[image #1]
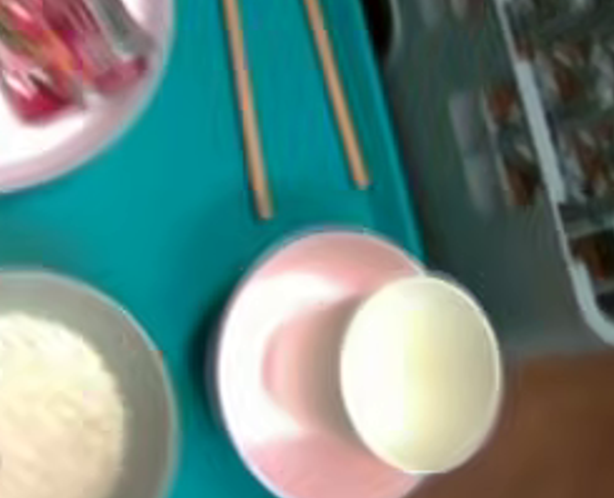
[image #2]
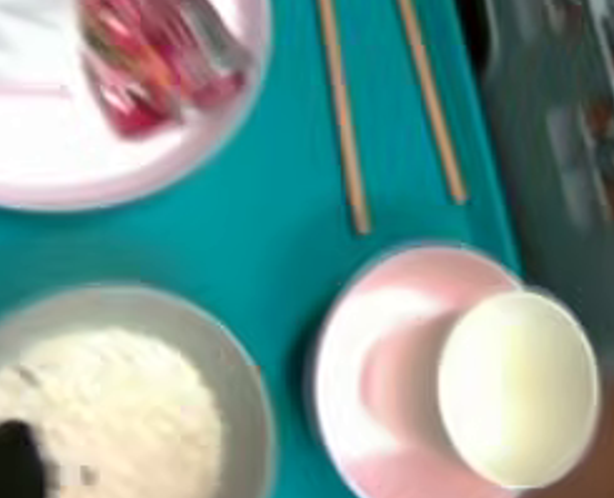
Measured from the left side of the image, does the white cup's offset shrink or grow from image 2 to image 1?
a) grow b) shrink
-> b)
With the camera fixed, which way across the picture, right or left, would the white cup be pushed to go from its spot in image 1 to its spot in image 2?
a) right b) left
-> a)
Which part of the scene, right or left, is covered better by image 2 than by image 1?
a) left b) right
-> a)
